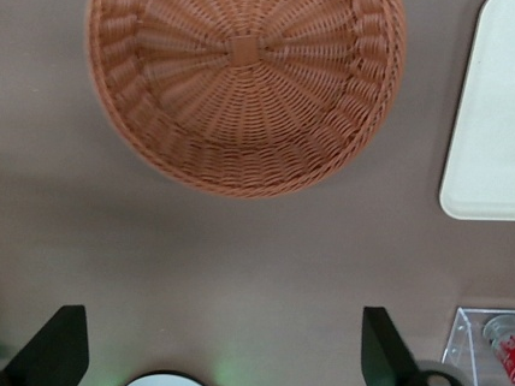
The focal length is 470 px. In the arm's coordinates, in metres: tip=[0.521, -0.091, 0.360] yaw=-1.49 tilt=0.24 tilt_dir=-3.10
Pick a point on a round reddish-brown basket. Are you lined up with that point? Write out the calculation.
Round reddish-brown basket: at (248, 12)
Where the gripper would land: (251, 81)
Error right in the picture ≈ -0.001 m
Error up in the picture ≈ 0.068 m
Picture right, in the arm's axes = (cos(yaw), sin(yaw)) = (cos(-1.49), sin(-1.49)) = (0.081, -0.997)
Picture up, in the arm's axes = (-sin(yaw), cos(yaw)) = (0.997, 0.081)
Move = error right · picture right + error up · picture up = -0.001 · (0.081, -0.997) + 0.068 · (0.997, 0.081) = (0.068, 0.007) m
Target = tip + move = (0.521, -0.091) + (0.068, 0.007) = (0.589, -0.084) m
Length of the move = √(0.068² + 0.007²) = 0.068 m
Lined up (within 0.02 m)? 0.068 ≥ 0.02, so no
